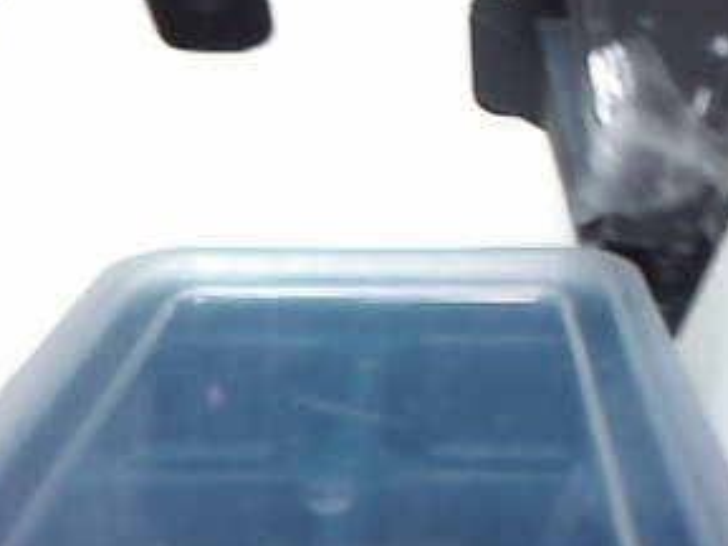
[request] What's the distance to the spot at <362, 152> from the camera position?
[reply] 46.4 centimeters
[request] quick check: the spot at <208, 160> or the spot at <165, 476> closer to cam?
[reply] the spot at <165, 476>
[request] What's the camera depth reading for the spot at <719, 112>?
[reply] 13.6 centimeters
[request] For this image, determine the depth of the spot at <446, 163>.
[reply] 45.5 centimeters
[request] Find the distance between the spot at <82, 122> and the camera.
[reply] 49.3 centimeters
[request] How much distance separates the camera from the spot at <693, 44>?
[reply] 13.8 centimeters
[request] The spot at <362, 152> is how far from the spot at <693, 44>?
[reply] 32.9 centimeters
